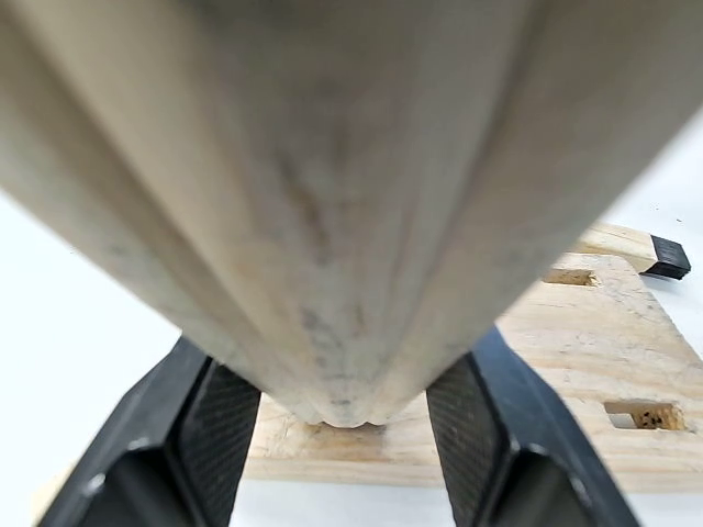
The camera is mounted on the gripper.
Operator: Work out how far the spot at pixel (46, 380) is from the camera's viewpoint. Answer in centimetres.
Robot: 15.7 centimetres
